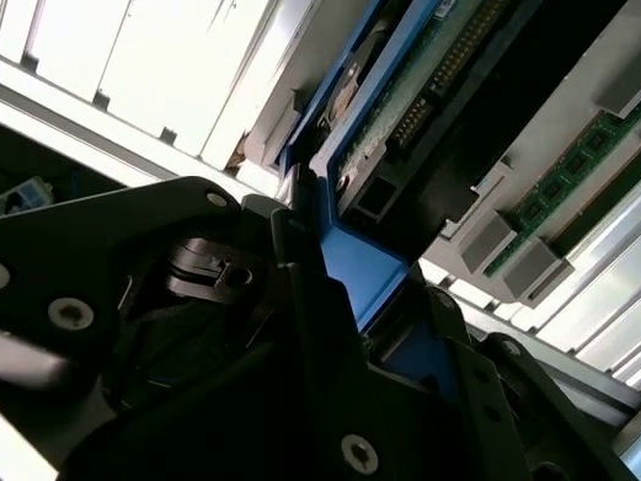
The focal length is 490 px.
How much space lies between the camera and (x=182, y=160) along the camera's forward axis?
0.28 metres

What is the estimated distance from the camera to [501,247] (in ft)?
0.92

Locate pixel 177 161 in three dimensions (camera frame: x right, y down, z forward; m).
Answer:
(-0.083, -0.046, 0.281)

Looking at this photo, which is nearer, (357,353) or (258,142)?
(357,353)

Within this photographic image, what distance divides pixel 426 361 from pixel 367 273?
2.8 cm

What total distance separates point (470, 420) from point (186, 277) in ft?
0.20

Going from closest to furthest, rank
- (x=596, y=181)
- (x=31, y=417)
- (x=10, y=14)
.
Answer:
(x=31, y=417) → (x=10, y=14) → (x=596, y=181)

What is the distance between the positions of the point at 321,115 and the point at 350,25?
6.4cm

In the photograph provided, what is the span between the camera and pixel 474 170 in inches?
4.60

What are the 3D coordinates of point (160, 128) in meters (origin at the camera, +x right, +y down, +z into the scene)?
(-0.090, -0.063, 0.272)

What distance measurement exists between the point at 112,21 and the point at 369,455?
0.833ft

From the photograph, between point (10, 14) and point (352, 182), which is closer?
point (352, 182)

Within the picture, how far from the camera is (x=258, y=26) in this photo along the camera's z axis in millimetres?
249

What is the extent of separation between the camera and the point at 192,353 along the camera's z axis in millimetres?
1396

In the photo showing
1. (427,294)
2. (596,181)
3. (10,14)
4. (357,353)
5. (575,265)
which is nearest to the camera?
(357,353)

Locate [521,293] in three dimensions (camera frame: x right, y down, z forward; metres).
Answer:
(0.122, 0.032, 0.298)

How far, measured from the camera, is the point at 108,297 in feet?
0.24

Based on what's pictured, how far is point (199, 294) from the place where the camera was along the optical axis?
0.344 ft

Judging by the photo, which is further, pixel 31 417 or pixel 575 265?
pixel 575 265

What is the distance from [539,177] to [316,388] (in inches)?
10.07

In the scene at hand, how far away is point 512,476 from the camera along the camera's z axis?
0.245ft

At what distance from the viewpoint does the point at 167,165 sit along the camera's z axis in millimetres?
282
